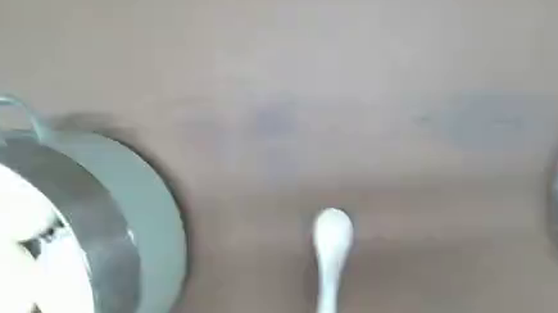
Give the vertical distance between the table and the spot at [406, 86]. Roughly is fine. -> 0 cm.
